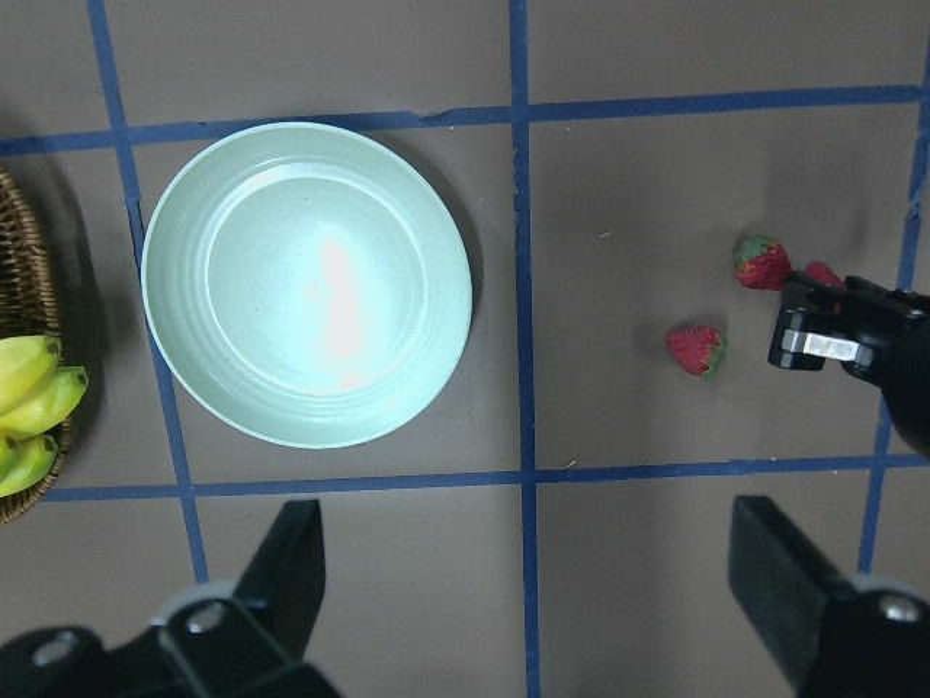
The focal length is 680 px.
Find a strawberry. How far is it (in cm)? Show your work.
Location: (699, 348)
Opposite edges: (670, 351), (725, 351)
Apparent span = 725 - 670 = 55 px
True span ~ 3.3 cm
Depth = focal length * true span / apparent span = 680 * 3.3 / 55 = 40.8 cm
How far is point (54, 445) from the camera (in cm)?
41.0
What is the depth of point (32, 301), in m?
0.42
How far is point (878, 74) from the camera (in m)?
0.39
